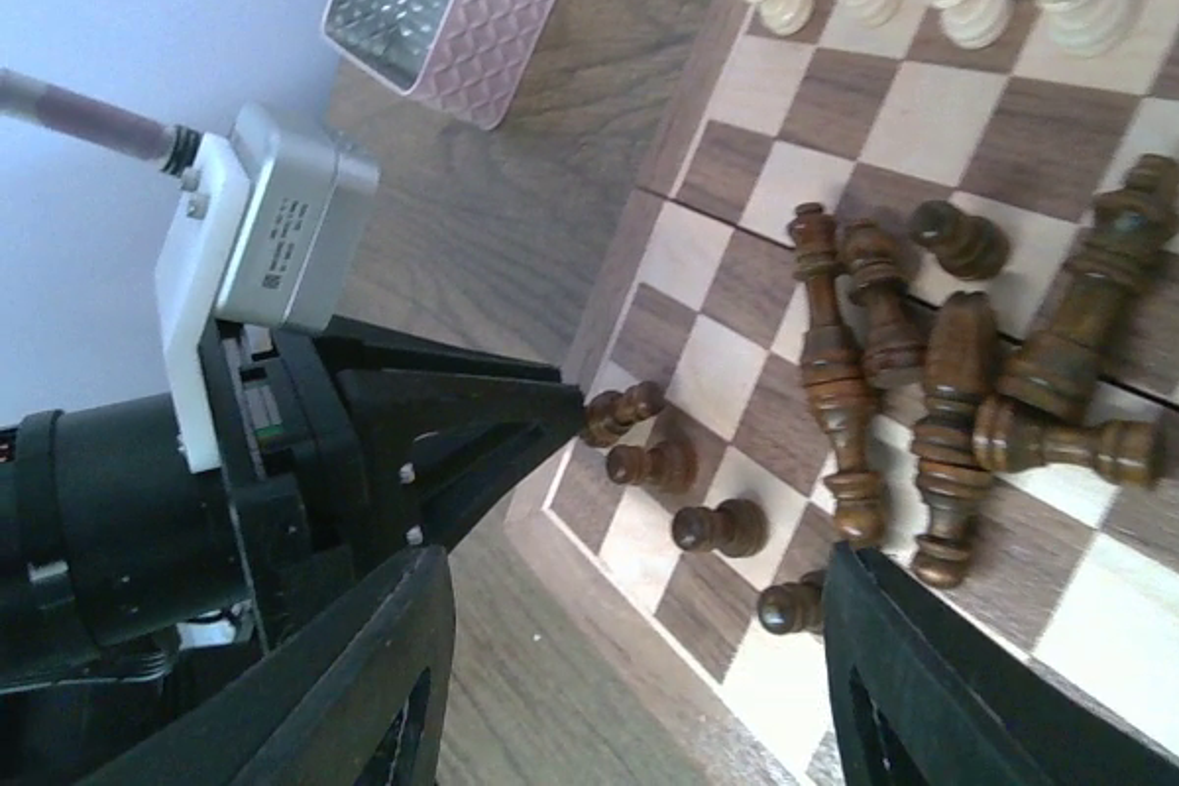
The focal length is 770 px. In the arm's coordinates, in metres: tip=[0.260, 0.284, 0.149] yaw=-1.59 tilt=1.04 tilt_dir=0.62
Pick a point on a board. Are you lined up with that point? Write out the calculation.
Board: at (1121, 590)
Spot straight below the gripper: (991, 581)
Gap right in the image: about 0.025 m
Gap up in the image: about -0.002 m
Image right, in the arm's axes = (cos(yaw), sin(yaw)) = (cos(-1.59), sin(-1.59)) = (-0.019, -1.000)
Image up, in the arm's axes = (-sin(yaw), cos(yaw)) = (1.000, -0.019)
Move = gap right * image right + gap up * image up = 0.025 * (-0.019, -1.000) + (-0.002) * (1.000, -0.019) = (-0.002, -0.025) m
Target = tip + move = (0.260, 0.284) + (-0.002, -0.025) = (0.258, 0.259) m
Length of the move = sqrt((-0.002)^2 + (-0.025)^2) = 0.025 m
Lined up (within 0.02 m)? 0.025 >= 0.02, so no
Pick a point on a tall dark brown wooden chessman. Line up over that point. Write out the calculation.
Tall dark brown wooden chessman: at (840, 397)
Spot straight below the gripper: (991, 581)
Gap right in the image: about -0.023 m
Gap up in the image: about 0.042 m
Image right, in the arm's axes = (cos(yaw), sin(yaw)) = (cos(-1.59), sin(-1.59)) = (-0.019, -1.000)
Image up, in the arm's axes = (-sin(yaw), cos(yaw)) = (1.000, -0.019)
Move = gap right * image right + gap up * image up = -0.023 * (-0.019, -1.000) + 0.042 * (1.000, -0.019) = (0.042, 0.022) m
Target = tip + move = (0.260, 0.284) + (0.042, 0.022) = (0.302, 0.306) m
Length of the move = sqrt(0.042^2 + 0.022^2) = 0.047 m
Lined up before the move (within 0.02 m)? 0.047 >= 0.02, so no
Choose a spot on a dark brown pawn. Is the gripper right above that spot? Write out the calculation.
Dark brown pawn: at (967, 244)
Spot straight below the gripper: (991, 581)
Gap right in the image: about 0.013 m (measured parallel to the ground, though from here the point appears left of the landing spot)
Gap up in the image: about 0.069 m
Image right, in the arm's axes = (cos(yaw), sin(yaw)) = (cos(-1.59), sin(-1.59)) = (-0.019, -1.000)
Image up, in the arm's axes = (-sin(yaw), cos(yaw)) = (1.000, -0.019)
Move = gap right * image right + gap up * image up = 0.013 * (-0.019, -1.000) + 0.069 * (1.000, -0.019) = (0.069, -0.014) m
Target = tip + move = (0.260, 0.284) + (0.069, -0.014) = (0.329, 0.270) m
Length of the move = sqrt(0.069^2 + (-0.014)^2) = 0.070 m
Lined up (within 0.02 m)? 0.070 >= 0.02, so no
